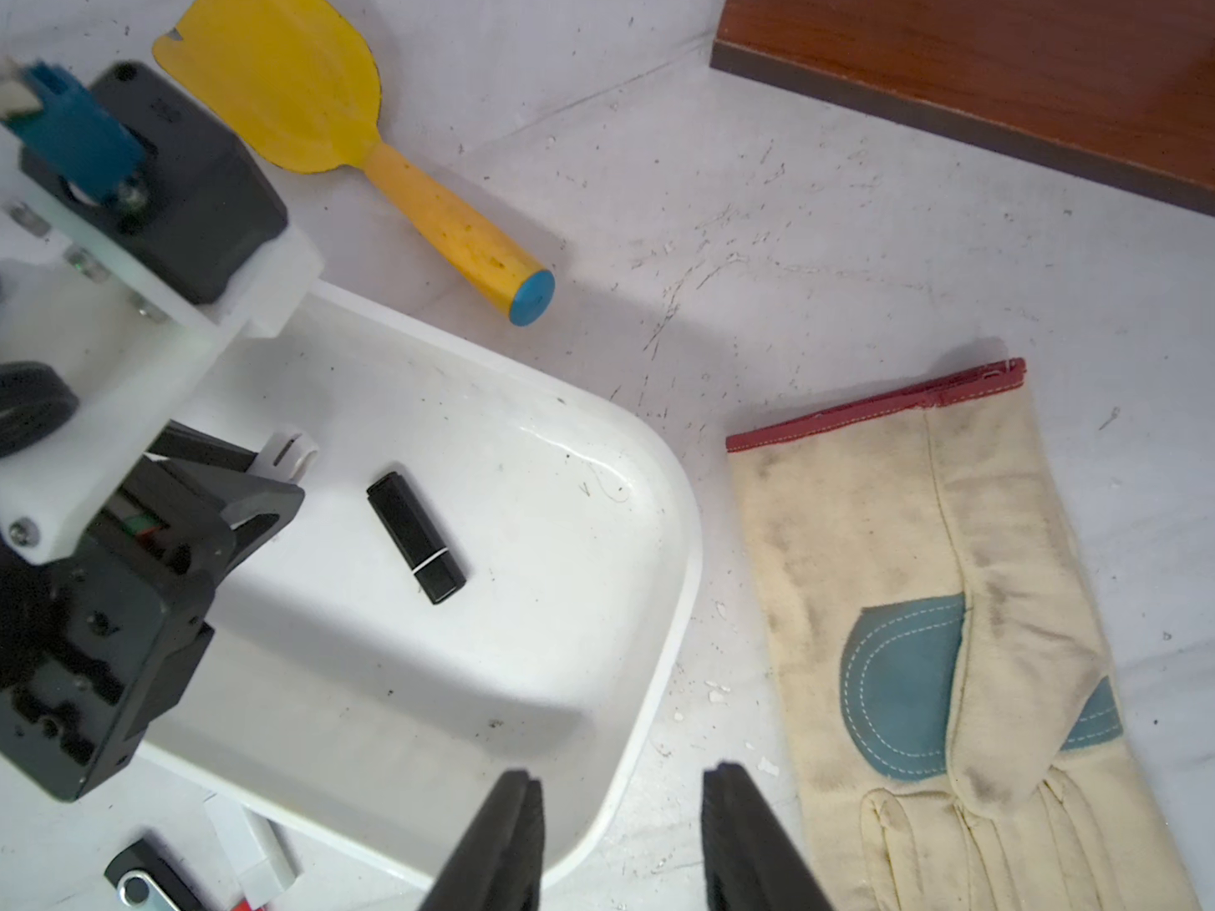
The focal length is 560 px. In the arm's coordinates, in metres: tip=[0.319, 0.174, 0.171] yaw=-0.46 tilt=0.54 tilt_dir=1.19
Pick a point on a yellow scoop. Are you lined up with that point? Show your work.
Yellow scoop: at (312, 82)
Where the gripper would land: (639, 635)
Offset right in the picture ~ -0.149 m
Offset up in the picture ~ 0.230 m
Picture right, in the arm's axes = (cos(yaw), sin(yaw)) = (cos(-0.46), sin(-0.46)) = (0.896, -0.444)
Picture up, in the arm's axes = (-sin(yaw), cos(yaw)) = (0.444, 0.896)
Move = offset right * picture right + offset up * picture up = -0.149 * (0.896, -0.444) + 0.230 * (0.444, 0.896) = (-0.031, 0.272) m
Goal = tip + move = (0.319, 0.174) + (-0.031, 0.272) = (0.288, 0.446) m
Length of the move = sqrt((-0.031)**2 + 0.272**2) = 0.274 m
Lined up (within 0.02 m)? 0.274 >= 0.02, so no
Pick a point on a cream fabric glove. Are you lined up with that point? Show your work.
Cream fabric glove: at (952, 596)
Where the gripper would land: (639, 635)
Offset right in the picture ~ 0.132 m
Offset up in the picture ~ 0.016 m
Picture right, in the arm's axes = (cos(yaw), sin(yaw)) = (cos(-0.46), sin(-0.46)) = (0.896, -0.444)
Picture up, in the arm's axes = (-sin(yaw), cos(yaw)) = (0.444, 0.896)
Move = offset right * picture right + offset up * picture up = 0.132 * (0.896, -0.444) + 0.016 * (0.444, 0.896) = (0.125, -0.044) m
Goal = tip + move = (0.319, 0.174) + (0.125, -0.044) = (0.444, 0.130) m
Length of the move = sqrt(0.125**2 + (-0.044)**2) = 0.133 m
Lined up (within 0.02 m)? 0.133 >= 0.02, so no
